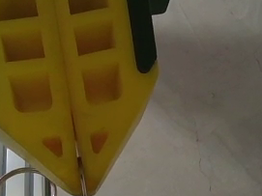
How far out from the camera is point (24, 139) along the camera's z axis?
0.314ft

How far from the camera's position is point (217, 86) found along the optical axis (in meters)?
0.417

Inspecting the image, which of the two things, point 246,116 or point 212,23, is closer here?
point 246,116

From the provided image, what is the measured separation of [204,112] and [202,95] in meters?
0.019

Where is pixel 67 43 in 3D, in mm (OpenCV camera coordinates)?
(-16, -14, 99)

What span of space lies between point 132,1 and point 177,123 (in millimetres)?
302

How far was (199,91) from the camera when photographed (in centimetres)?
41.5

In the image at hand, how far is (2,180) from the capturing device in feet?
1.165

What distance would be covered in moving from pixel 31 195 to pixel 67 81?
298 mm

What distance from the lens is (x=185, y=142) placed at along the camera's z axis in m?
0.388

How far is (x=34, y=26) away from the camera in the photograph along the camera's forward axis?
98mm

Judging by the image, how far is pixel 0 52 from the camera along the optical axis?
0.096m

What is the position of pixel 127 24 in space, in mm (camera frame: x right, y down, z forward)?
(-1, -19, 102)

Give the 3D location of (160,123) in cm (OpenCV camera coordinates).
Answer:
(3.0, 2.7, 39.9)

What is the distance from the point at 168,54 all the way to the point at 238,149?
0.130m

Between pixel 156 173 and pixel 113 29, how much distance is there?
0.289m

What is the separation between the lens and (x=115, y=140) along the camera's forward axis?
4.00 inches

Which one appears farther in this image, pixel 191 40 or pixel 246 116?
pixel 191 40

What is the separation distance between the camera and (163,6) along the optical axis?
166 millimetres
